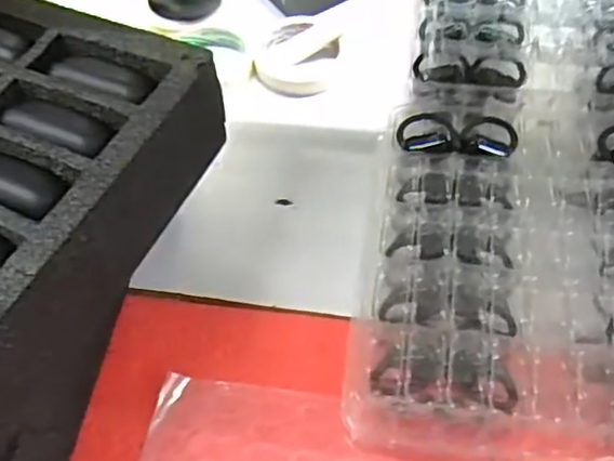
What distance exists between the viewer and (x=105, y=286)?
0.424m

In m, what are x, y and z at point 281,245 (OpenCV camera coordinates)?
(-0.021, 0.012, 0.536)

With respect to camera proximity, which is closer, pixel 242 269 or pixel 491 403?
pixel 491 403

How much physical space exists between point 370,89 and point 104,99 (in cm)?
29.6

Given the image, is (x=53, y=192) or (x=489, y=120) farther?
(x=489, y=120)

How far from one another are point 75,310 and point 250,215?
0.670 ft

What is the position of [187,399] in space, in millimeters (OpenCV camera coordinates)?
(-84, 119, 457)

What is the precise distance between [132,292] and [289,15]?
0.349m

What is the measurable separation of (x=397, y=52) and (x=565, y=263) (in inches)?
11.80

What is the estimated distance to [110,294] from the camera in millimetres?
441

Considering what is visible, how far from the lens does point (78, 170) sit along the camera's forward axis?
0.384 meters

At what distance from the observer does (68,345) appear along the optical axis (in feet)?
1.289

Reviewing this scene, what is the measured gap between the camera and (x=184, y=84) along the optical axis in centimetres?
41.9

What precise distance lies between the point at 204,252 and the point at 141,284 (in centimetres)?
5.7

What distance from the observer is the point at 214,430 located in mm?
443

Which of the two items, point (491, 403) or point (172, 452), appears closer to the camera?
point (491, 403)

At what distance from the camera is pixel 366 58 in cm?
65.0

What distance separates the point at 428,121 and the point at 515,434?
243 mm

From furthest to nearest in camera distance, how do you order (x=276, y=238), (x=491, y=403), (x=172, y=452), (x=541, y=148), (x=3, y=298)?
(x=276, y=238)
(x=541, y=148)
(x=172, y=452)
(x=491, y=403)
(x=3, y=298)

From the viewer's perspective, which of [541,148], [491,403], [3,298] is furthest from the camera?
[541,148]

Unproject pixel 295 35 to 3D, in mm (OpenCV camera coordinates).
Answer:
(-12, -202, 676)

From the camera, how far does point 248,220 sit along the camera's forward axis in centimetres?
55.7

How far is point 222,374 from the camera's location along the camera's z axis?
18.42 inches
